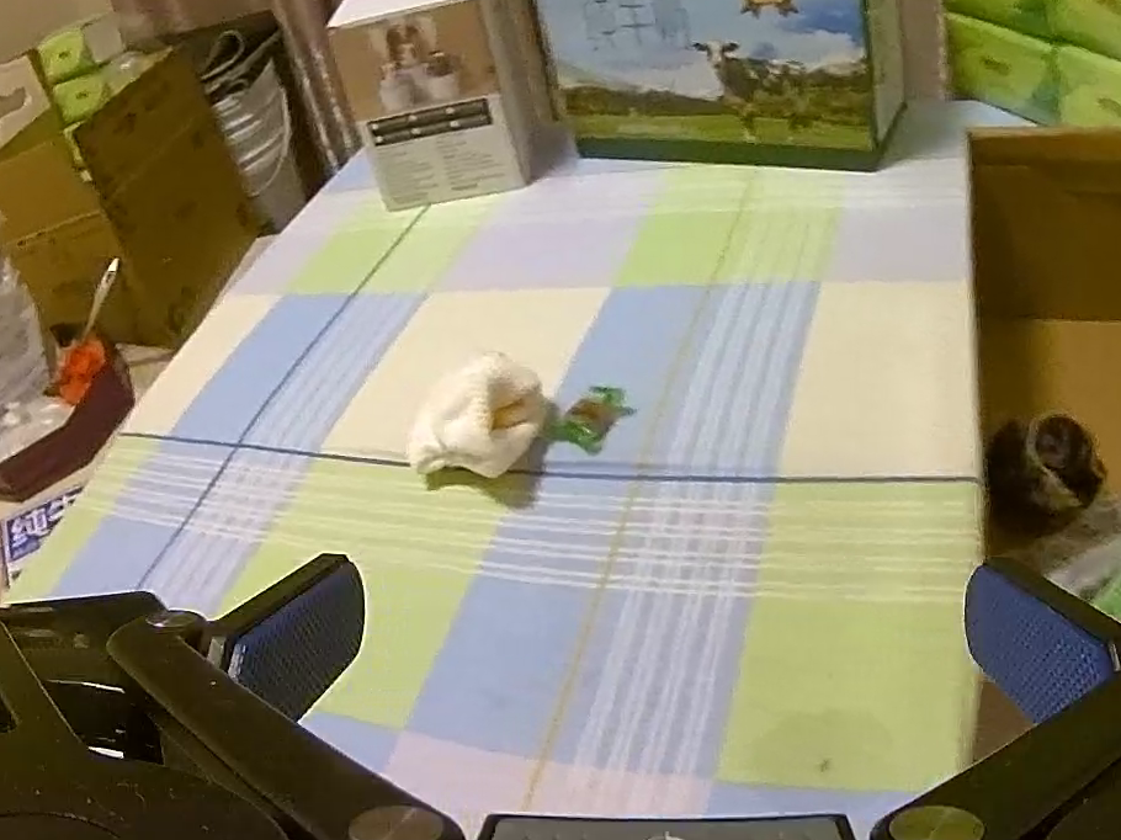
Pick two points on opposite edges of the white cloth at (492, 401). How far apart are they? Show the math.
Real span ≈ 7.1 cm
Opposite edges: (446, 467), (519, 364)
Span in pixels = √((519 - 446)² + (467 - 364)²) = 126 px
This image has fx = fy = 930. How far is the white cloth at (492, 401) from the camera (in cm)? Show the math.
Distance = focal length × real span / span in pixels = 930 × 7.1 / 126 = 52.4 cm
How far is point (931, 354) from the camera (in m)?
0.540
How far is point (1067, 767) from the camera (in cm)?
6.3
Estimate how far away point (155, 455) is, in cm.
60.2
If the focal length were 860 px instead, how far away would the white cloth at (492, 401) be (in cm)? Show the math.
Distance = focal length × real span / span in pixels = 860 × 7.1 / 126 = 48.5 cm
